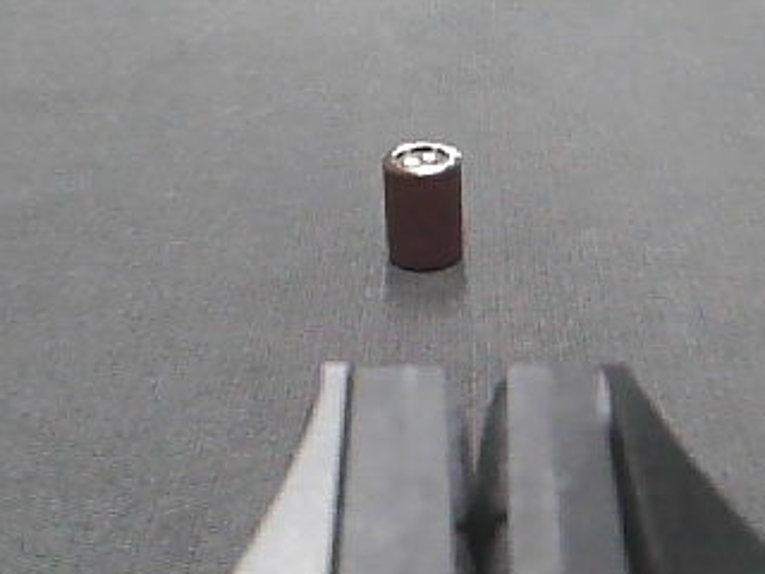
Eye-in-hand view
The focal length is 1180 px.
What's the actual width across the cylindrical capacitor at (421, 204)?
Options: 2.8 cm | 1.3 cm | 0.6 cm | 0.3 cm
2.8 cm
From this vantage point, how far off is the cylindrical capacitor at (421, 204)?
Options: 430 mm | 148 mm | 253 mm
430 mm
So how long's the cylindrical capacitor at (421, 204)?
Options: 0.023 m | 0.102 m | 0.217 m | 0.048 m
0.048 m
